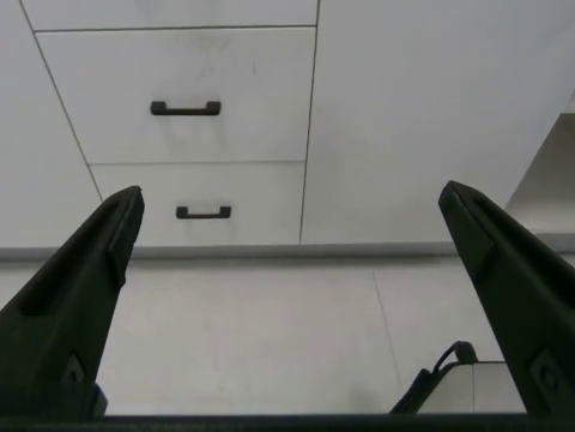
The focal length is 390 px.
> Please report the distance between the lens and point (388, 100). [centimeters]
60.0
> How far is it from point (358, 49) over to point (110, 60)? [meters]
0.342
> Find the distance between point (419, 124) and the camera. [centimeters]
63.3
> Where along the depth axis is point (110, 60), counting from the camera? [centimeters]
53.1
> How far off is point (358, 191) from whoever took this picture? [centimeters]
71.9
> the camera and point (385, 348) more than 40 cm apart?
Yes.
